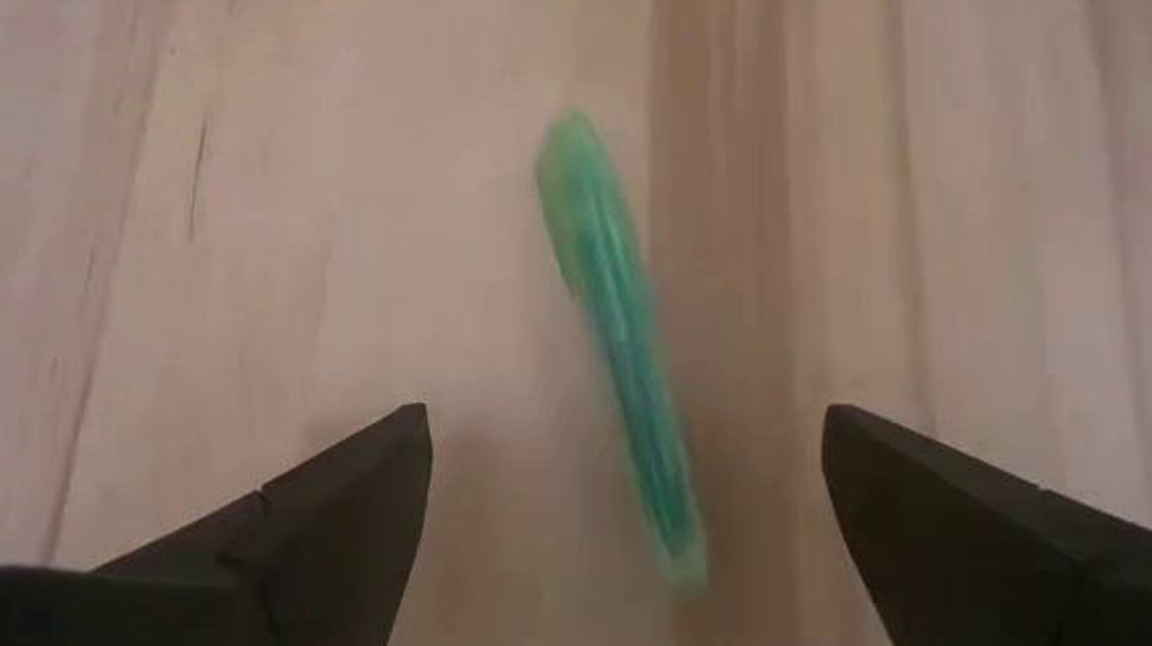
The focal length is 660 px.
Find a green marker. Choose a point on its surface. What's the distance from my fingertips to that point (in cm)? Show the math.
Where the fingertips would meet: pixel (633, 433), depth ≈ 10.9 cm
Green marker: pixel (621, 338), depth ≈ 12.7 cm
Ahead = object depth - fingertip depth = 12.7 - 10.9 = 1.8 cm
Right of the fingertips ≈ -0.1 cm
Down from the fingertips ≈ -1.5 cm
Straight-line distance = sqrt(ahead^2 + right^2 + down^2) = sqrt(1.8^2 + (-0.1)^2 + (-1.5)^2) = 2.3 cm
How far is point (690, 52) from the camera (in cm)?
14.1
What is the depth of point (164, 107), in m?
0.15
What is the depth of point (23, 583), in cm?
3.4
